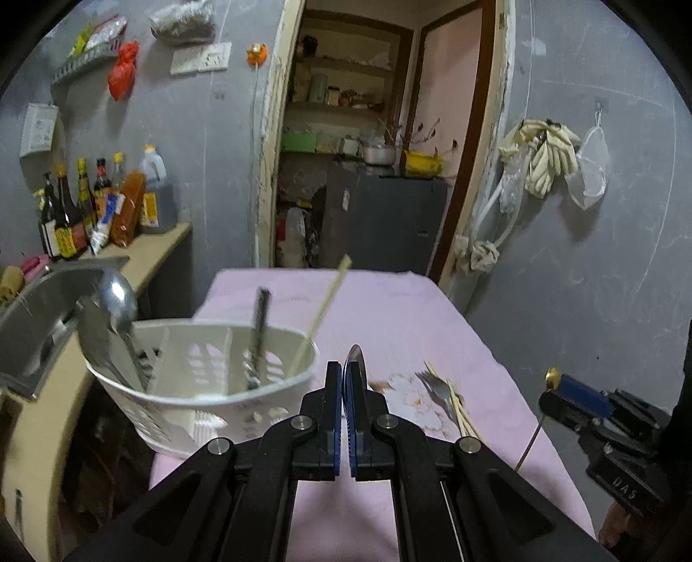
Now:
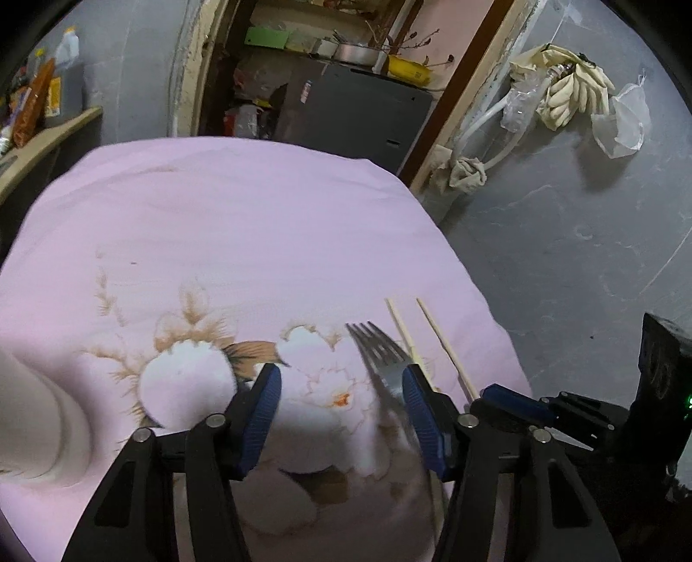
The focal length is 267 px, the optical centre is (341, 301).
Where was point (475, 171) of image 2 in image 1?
[488, 252]
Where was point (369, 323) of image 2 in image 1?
[425, 371]
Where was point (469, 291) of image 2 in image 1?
[480, 348]
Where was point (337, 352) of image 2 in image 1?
[413, 384]
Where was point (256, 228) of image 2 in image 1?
[364, 332]
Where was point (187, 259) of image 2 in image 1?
[337, 350]
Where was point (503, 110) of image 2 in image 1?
[499, 198]
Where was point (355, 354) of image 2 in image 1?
[421, 384]
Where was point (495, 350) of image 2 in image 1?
[496, 378]
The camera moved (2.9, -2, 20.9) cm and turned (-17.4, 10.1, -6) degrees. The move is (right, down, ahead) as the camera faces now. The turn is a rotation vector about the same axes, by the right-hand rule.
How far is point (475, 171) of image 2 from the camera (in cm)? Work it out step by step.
In image 1: (488, 252)
Lens distortion: too large to triangulate
Depth ≈ 57.6 cm
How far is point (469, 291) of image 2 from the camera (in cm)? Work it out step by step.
In image 1: (480, 348)
Lens distortion: too large to triangulate
Depth ≈ 25.1 cm
